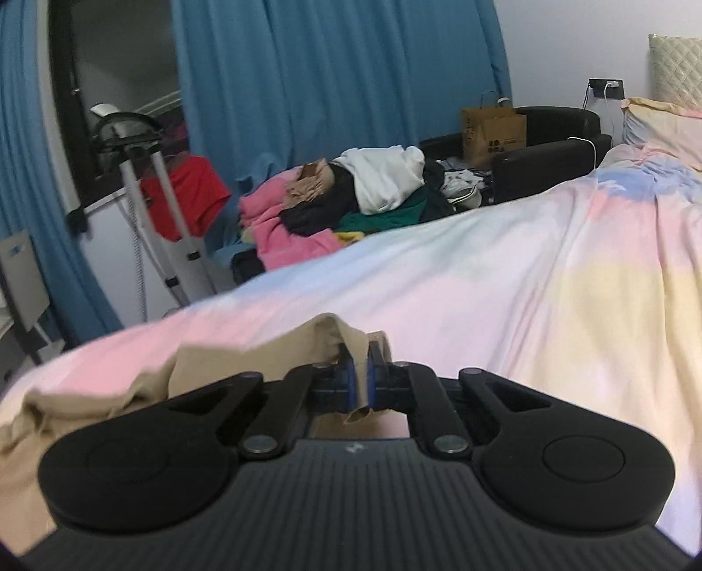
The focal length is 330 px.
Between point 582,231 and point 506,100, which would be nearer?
point 582,231

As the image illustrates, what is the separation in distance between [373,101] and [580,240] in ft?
4.07

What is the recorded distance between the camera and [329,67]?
3.968ft

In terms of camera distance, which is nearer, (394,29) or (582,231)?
(582,231)

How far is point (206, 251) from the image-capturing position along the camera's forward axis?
1161 millimetres

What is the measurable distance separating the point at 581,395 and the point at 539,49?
5.640 feet

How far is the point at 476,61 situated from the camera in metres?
1.36

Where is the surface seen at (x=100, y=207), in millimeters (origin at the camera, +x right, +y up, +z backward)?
(-1223, 311, -1179)

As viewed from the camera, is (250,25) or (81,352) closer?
(81,352)

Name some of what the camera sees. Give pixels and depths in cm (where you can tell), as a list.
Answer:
- tan T-shirt [211,365]
- pillow [658,123]
- brown paper bag [492,132]: 126.2 cm

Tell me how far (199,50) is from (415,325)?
1406mm

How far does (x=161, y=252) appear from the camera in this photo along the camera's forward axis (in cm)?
83.5

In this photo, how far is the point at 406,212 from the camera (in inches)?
37.36

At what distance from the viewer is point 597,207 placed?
387mm

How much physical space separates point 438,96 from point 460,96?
0.455ft

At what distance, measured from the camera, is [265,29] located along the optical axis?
104.3 cm

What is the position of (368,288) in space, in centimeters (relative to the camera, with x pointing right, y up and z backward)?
(1.3, -1.6, -34.3)

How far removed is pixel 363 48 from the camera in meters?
1.20
